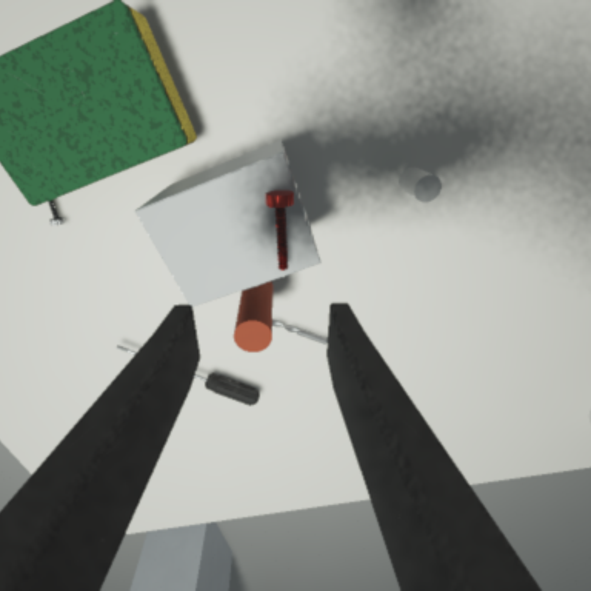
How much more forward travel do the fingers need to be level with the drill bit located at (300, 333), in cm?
15
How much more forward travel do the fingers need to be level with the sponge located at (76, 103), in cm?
12
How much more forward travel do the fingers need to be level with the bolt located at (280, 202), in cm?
7
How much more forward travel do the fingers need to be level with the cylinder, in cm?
9
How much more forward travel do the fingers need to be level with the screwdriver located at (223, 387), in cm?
15
